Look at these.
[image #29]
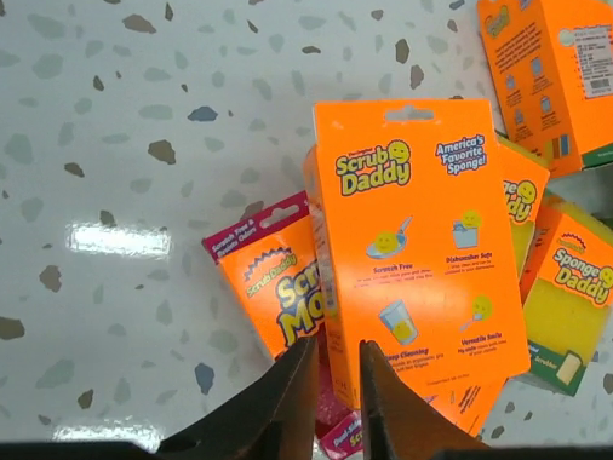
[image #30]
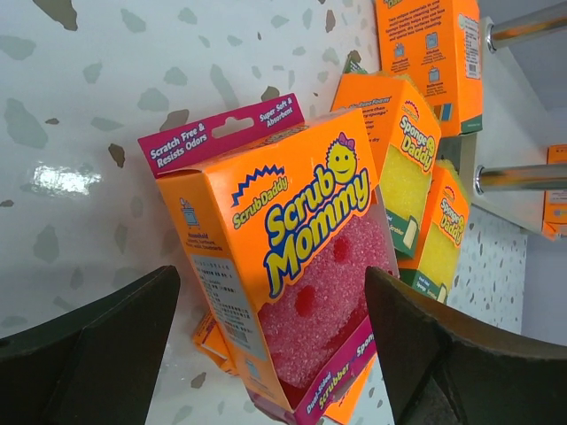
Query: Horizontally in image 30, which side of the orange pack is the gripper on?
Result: Left.
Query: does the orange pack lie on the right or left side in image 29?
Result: Right.
